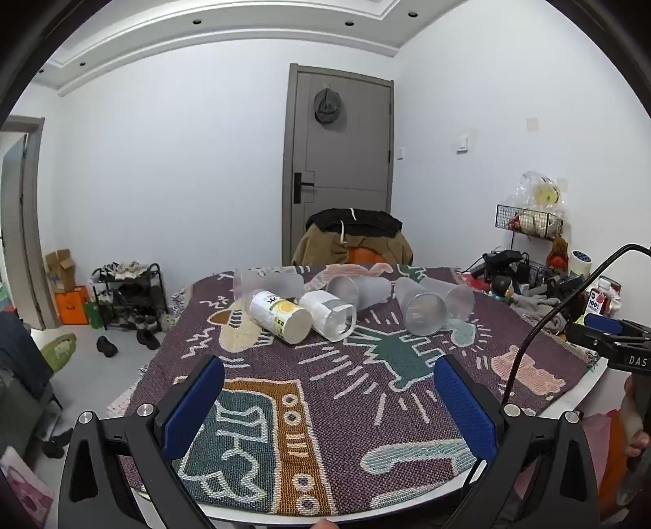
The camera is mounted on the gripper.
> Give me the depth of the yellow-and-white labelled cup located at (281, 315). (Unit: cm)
Roughly 39.7 cm from the viewpoint.
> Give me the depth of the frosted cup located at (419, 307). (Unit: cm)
Roughly 43.5 cm from the viewpoint.
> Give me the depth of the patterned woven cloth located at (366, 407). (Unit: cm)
Roughly 28.6 cm from the viewpoint.
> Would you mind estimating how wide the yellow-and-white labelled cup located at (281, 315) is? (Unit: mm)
That'd be about 60 mm.
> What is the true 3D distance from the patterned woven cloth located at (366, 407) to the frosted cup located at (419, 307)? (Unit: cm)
Looks like 22.1 cm.
